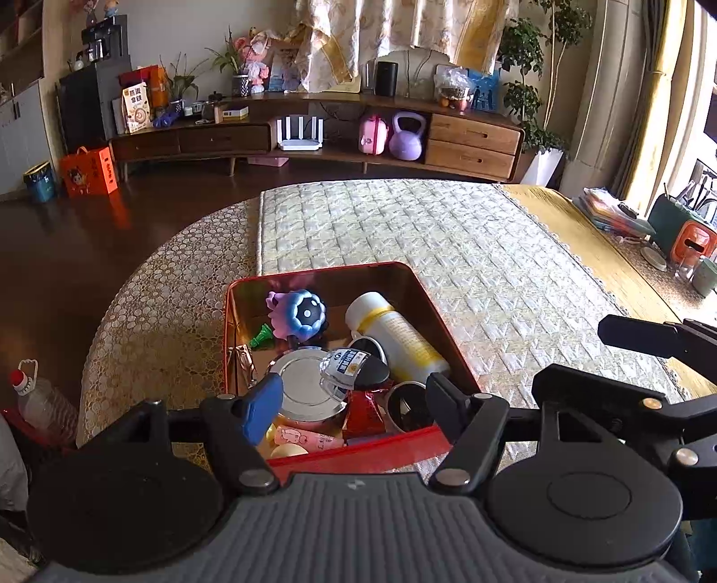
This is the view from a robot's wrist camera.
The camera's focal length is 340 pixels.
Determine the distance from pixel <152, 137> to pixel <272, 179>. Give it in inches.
~32.8 inches
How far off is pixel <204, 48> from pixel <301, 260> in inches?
~79.1 inches
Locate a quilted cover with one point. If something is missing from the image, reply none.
<403, 224>
